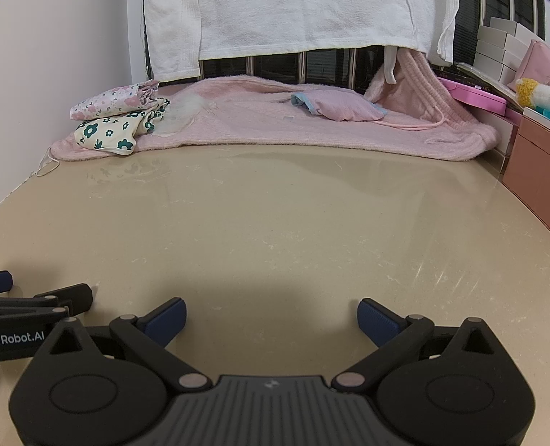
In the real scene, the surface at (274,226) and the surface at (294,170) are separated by 0.112 m, point to point.
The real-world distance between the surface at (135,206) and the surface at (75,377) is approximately 0.240 m.
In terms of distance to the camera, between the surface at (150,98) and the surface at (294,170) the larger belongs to the surface at (150,98).
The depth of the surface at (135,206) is 0.254 m.
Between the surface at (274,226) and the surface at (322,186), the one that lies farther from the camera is the surface at (322,186).
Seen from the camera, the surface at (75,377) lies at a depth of 0.042 m.
